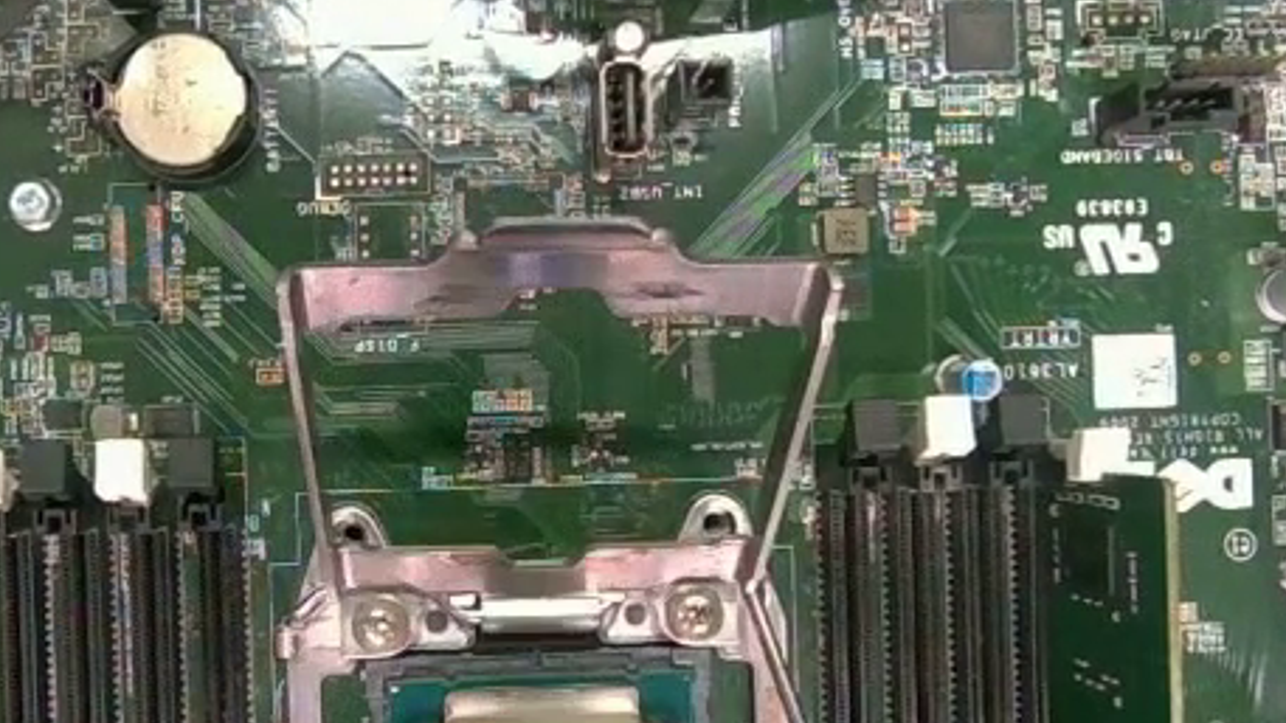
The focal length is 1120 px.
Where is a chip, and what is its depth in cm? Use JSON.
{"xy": [980, 23], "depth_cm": 17.3}
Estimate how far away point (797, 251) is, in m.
0.173
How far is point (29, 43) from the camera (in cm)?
17.1
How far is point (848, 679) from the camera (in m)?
0.170
